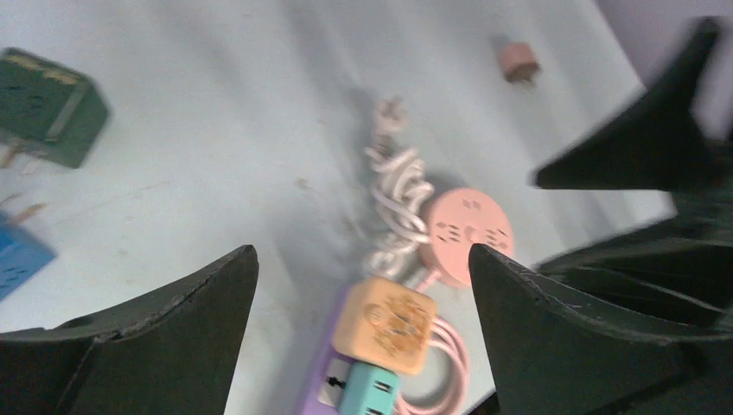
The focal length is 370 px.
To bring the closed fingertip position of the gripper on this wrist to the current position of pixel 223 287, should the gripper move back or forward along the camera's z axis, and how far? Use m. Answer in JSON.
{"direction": "back", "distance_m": 0.036}

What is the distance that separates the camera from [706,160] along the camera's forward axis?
19.2 centimetres

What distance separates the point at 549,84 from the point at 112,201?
21.41 inches

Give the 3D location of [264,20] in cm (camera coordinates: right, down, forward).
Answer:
(-11.1, -19.8, 38.8)

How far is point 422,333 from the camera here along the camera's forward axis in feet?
0.856

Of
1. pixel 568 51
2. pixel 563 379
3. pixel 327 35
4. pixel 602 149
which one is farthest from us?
pixel 568 51

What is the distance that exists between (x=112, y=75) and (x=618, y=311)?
0.392m

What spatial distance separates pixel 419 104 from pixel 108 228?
33.0 cm

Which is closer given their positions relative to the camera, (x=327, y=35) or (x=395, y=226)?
(x=395, y=226)

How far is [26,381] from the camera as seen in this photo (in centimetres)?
5.2

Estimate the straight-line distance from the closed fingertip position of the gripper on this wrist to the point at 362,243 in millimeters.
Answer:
213

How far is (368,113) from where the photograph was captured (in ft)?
1.325

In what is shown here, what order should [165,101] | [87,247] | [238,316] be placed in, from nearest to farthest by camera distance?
[238,316] → [87,247] → [165,101]

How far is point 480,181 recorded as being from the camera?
0.435 metres

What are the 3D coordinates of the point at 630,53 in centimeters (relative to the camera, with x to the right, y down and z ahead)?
(45.8, -27.2, 64.4)

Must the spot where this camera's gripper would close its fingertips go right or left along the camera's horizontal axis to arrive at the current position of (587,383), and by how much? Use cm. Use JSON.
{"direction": "right", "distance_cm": 4.4}

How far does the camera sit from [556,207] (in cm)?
46.8

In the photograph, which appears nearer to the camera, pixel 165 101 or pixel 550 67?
pixel 165 101

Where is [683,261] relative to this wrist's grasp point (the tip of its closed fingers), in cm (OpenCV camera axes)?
(13.7, 0.5, 0.8)

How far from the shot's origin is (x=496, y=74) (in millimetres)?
492

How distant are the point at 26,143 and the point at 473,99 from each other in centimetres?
43.2

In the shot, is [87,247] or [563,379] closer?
[563,379]

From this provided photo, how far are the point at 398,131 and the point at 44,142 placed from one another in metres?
0.301

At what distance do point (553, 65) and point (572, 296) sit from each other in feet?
1.805

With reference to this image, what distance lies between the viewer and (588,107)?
54.3cm

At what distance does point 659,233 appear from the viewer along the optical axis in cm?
15.5

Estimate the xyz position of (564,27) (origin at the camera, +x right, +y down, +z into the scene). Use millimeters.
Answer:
(305, -283, 575)
